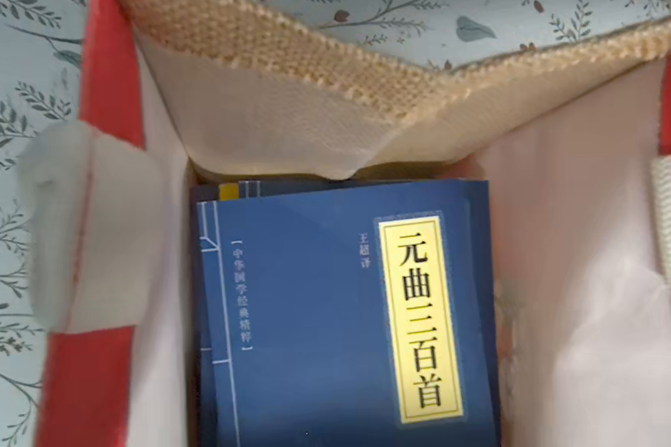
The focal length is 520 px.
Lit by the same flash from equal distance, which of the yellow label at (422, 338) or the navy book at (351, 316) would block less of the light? the yellow label
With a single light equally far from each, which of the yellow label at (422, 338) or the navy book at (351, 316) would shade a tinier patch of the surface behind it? the yellow label
